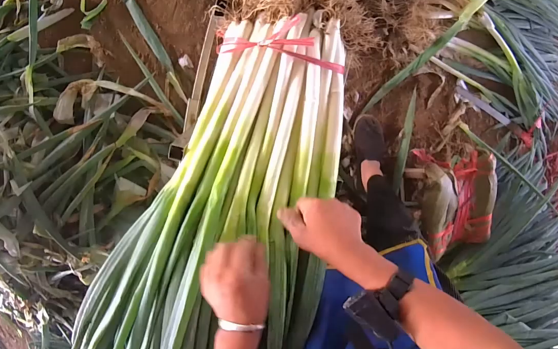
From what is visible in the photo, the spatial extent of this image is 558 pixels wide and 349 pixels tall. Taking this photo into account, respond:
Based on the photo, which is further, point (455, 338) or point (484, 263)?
point (484, 263)

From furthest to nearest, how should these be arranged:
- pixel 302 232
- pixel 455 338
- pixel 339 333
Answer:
pixel 339 333
pixel 302 232
pixel 455 338

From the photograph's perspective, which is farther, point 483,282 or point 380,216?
point 483,282

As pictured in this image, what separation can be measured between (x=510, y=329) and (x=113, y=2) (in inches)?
62.58

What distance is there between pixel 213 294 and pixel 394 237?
1.447ft

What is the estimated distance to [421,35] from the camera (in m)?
0.78

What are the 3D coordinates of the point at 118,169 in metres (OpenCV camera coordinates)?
(-0.464, -0.015, 0.833)

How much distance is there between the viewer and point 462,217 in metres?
0.80

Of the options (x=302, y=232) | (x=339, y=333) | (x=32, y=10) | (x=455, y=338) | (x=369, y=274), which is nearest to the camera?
(x=455, y=338)

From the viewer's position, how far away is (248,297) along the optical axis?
1.192 ft

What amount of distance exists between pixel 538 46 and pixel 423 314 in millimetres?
1136

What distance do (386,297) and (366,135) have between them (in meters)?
0.64

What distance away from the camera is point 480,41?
82.7 cm

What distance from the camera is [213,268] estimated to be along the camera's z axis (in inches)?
14.83

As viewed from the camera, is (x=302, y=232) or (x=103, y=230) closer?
(x=302, y=232)

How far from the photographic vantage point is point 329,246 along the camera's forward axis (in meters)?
0.38

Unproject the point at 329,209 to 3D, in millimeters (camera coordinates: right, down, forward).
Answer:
(67, 45, 411)

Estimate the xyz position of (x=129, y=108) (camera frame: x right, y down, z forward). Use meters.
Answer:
(-0.437, -0.193, 0.834)

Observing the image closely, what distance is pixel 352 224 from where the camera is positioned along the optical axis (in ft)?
1.33

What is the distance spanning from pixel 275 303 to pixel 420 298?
24.0 centimetres

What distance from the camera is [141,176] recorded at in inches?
35.19

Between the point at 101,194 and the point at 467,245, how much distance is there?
3.777 ft

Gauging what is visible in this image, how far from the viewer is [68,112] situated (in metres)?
0.77
